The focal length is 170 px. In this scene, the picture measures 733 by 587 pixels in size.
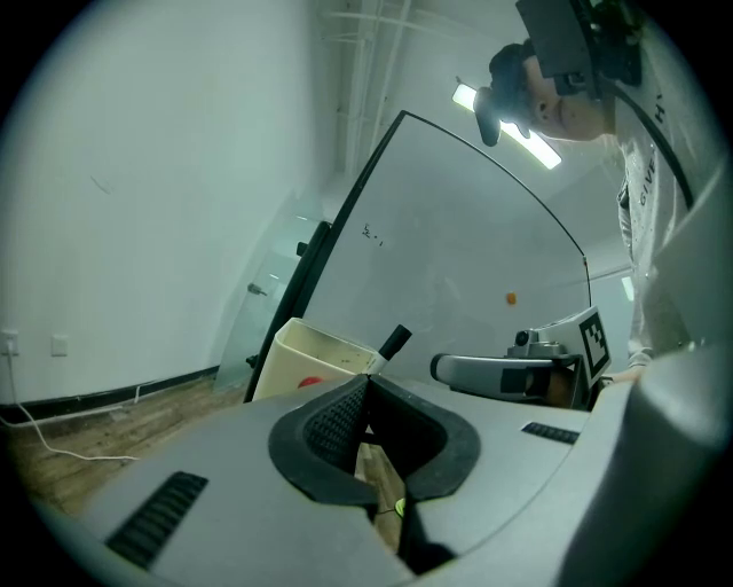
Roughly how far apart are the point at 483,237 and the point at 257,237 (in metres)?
1.992

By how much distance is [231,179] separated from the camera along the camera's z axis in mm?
1043

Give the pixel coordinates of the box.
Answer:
[300, 352]

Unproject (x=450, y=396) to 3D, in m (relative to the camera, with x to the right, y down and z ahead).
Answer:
(0.040, 0.050, 0.071)

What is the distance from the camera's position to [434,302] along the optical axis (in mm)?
325

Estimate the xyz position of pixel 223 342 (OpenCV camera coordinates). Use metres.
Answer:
(-1.602, 0.567, 1.581)

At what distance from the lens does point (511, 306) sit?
1.217 feet

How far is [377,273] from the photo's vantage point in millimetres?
311

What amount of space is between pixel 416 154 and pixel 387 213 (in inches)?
9.90

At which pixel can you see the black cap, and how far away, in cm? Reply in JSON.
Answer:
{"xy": [393, 343], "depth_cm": 18.4}

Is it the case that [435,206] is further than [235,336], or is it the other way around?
[235,336]

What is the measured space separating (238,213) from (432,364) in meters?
1.826

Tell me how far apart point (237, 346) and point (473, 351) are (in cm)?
234.8

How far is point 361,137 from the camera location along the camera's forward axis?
2117 millimetres

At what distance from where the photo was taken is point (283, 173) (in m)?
1.596

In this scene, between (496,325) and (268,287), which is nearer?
(496,325)

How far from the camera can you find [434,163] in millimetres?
406

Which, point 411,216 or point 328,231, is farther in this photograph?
point 411,216

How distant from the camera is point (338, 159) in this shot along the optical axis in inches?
100.35
